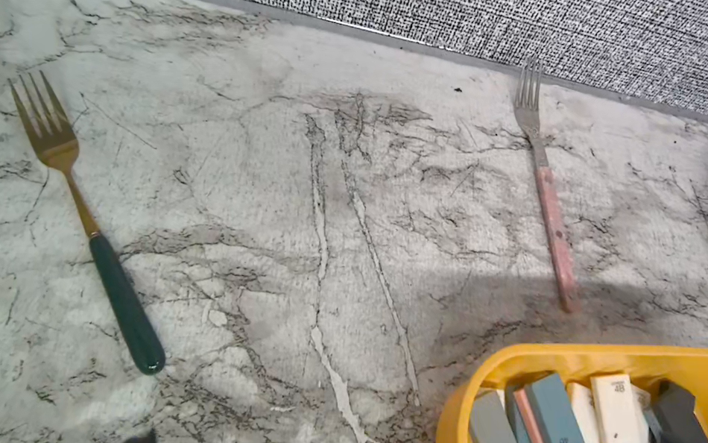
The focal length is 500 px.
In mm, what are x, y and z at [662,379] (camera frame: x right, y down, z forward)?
(217, 102, 343)

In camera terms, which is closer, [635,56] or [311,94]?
[311,94]

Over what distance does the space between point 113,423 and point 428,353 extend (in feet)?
0.609

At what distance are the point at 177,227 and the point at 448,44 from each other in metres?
0.293

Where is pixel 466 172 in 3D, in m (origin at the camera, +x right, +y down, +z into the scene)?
(0.093, -0.038, 0.396)

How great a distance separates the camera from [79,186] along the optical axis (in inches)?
12.65

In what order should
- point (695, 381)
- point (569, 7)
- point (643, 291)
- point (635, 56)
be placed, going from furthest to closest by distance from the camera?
point (635, 56) → point (569, 7) → point (643, 291) → point (695, 381)

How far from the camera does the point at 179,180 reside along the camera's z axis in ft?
1.108

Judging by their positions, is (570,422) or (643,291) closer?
(570,422)

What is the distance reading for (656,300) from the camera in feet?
1.305

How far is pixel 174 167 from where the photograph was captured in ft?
1.115

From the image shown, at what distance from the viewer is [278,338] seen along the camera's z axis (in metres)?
0.318

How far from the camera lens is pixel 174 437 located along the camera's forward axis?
288 millimetres

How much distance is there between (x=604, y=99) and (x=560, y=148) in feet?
0.290

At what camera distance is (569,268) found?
1.262 ft

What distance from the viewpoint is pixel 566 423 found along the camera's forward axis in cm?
30.9

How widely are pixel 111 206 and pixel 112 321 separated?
0.218ft

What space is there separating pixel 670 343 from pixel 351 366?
25.9 centimetres

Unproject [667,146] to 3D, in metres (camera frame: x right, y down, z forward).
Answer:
(0.310, -0.070, 0.464)

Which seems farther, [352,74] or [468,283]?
[352,74]

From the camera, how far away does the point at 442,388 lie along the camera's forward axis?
0.332 metres

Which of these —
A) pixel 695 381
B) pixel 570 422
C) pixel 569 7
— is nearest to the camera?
pixel 570 422

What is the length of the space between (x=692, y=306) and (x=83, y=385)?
0.443m
